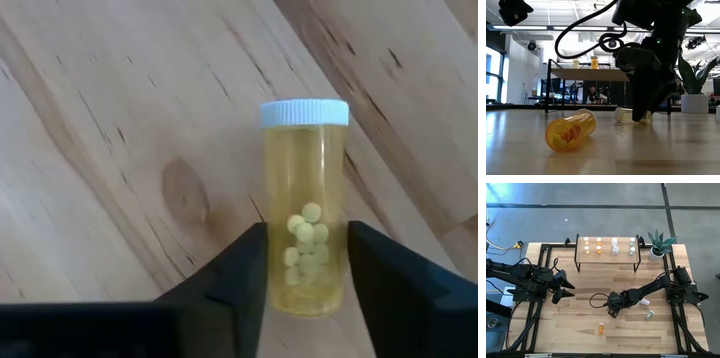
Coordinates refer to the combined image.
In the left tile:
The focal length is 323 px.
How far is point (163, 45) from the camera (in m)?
0.115
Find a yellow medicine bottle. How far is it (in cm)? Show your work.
Pixel: (303, 199)
Edges: (304, 99), (304, 316)
Span in the image = 316 − 99 = 217 px
Physical span ≈ 6.2 cm
Depth = focal length × physical span / span in the image = 323 × 6.2 / 217 = 9.2 cm
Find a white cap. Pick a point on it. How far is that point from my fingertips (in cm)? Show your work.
Where the fingertips would meet: at (314, 234), depth ≈ 10.9 cm
White cap: at (303, 114), depth ≈ 8.6 cm
Ahead = object depth − fingertip depth = 8.6 − 10.9 = -2.3 cm
Right of the fingertips ≈ -0.5 cm
Down from the fingertips ≈ -3.6 cm
Straight-line distance = √(ahead² + right² + down²) = √((-2.3)² + (-0.5)² + (-3.6)²) = 4.3 cm
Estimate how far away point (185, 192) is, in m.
0.116
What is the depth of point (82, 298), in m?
0.124
